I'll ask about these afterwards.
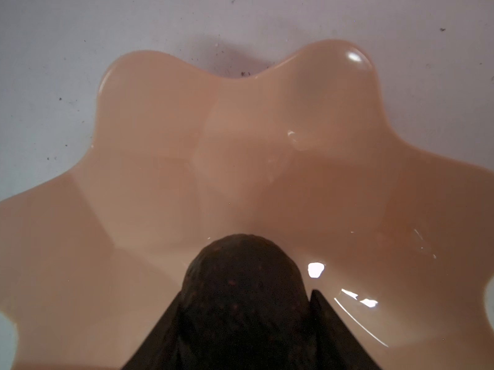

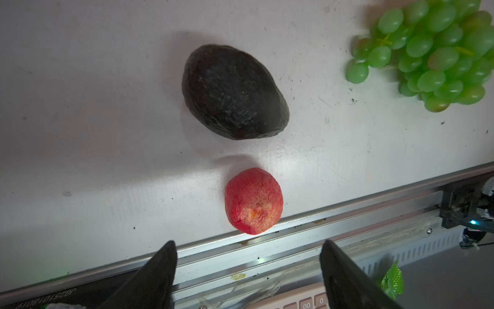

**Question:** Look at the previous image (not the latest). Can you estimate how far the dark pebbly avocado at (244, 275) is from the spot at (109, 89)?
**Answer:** ~97mm

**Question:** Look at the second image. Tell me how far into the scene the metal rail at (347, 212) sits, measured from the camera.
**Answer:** I'd say 239mm.

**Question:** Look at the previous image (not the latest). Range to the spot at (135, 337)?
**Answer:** I'd estimate 134mm.

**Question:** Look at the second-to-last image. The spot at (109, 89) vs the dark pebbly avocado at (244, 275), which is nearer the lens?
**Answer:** The dark pebbly avocado at (244, 275) is nearer.

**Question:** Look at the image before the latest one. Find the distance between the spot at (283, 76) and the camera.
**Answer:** About 90mm from the camera.

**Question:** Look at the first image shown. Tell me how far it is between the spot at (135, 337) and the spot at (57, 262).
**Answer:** Around 65mm, point to point.

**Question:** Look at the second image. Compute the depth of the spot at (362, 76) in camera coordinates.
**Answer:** The depth is 182mm.

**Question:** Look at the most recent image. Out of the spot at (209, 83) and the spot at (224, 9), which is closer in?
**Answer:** Looks like the spot at (209, 83).

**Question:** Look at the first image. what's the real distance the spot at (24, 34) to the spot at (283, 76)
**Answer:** Around 216mm, point to point.

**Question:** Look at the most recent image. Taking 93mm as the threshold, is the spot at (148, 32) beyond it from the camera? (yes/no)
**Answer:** Yes

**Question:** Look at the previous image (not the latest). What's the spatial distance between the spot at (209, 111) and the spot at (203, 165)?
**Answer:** 31mm or so.

